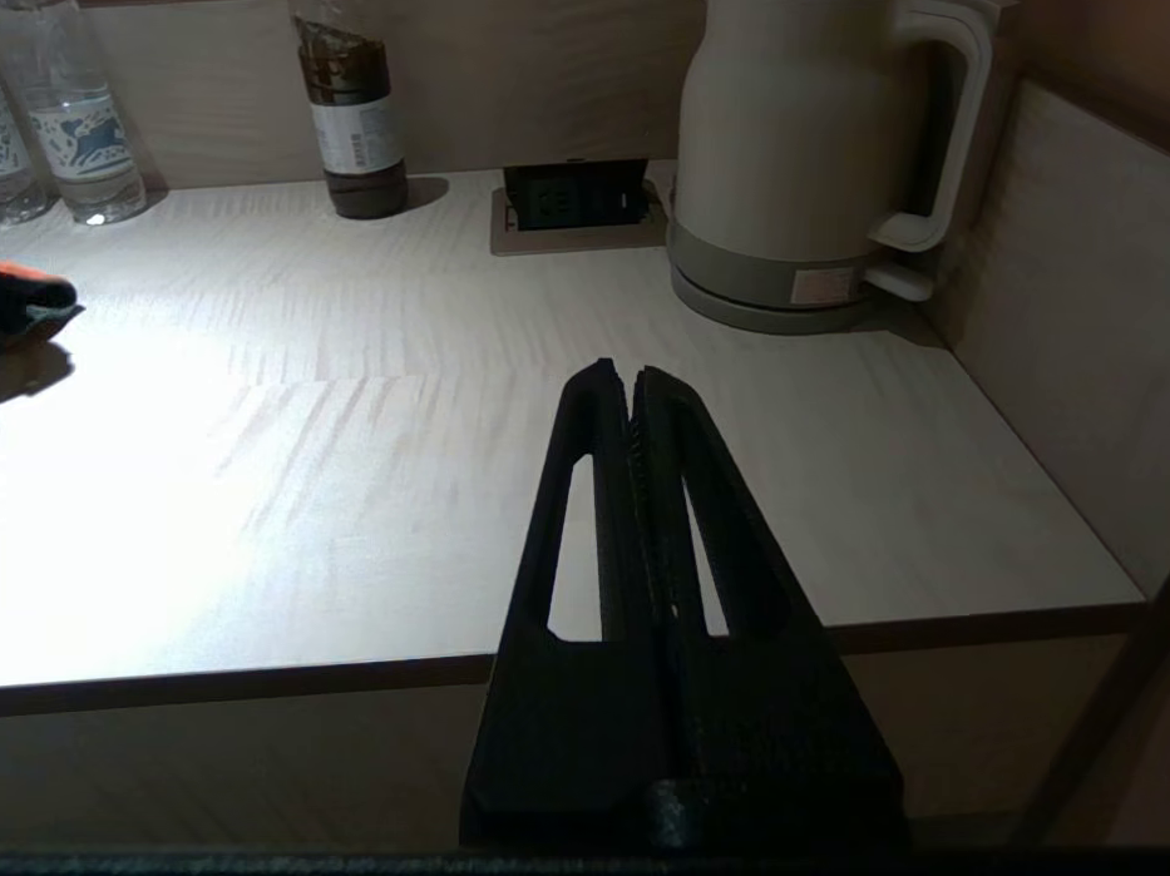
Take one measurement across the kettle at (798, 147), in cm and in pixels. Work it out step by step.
Real size ≈ 16.4 cm
Edge pixels: (679, 132), (968, 170)
Apparent size = √((968 - 679)² + (170 - 132)²) = 291 px
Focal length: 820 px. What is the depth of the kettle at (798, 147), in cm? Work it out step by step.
Depth = focal length · real size / apparent size = 820 · 16.4 / 291 = 46.2 cm
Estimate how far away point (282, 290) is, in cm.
56.7
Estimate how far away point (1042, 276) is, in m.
0.385
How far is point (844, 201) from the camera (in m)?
0.444
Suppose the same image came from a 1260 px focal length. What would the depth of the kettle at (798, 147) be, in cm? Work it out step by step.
Depth = focal length · real size / apparent size = 1260 · 16.4 / 291 = 71.0 cm
